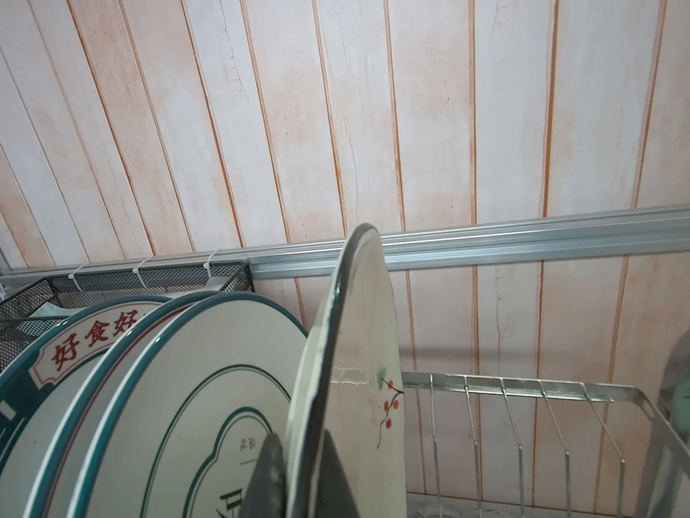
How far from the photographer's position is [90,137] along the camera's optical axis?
16.17 inches

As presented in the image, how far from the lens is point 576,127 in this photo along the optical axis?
0.36 meters

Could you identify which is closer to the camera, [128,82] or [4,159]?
[128,82]

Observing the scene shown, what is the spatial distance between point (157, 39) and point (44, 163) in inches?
9.47

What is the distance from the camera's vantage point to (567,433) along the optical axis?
0.48 m

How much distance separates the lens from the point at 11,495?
0.13 meters

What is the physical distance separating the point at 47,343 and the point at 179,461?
8.2 centimetres

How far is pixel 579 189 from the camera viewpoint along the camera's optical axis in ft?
1.24

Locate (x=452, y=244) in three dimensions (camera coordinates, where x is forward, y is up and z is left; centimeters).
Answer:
(38.9, 1.4, -11.1)

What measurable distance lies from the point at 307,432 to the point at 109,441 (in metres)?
0.08

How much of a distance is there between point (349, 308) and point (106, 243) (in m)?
0.50

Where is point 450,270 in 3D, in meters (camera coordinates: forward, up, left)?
(0.428, -0.012, -0.120)

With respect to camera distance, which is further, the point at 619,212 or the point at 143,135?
the point at 143,135

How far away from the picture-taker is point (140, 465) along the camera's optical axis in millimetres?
119

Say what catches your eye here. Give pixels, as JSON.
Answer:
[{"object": "cream floral plate", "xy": [352, 362]}]

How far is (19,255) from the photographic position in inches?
19.18

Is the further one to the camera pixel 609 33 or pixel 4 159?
pixel 4 159

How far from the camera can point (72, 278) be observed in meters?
0.44
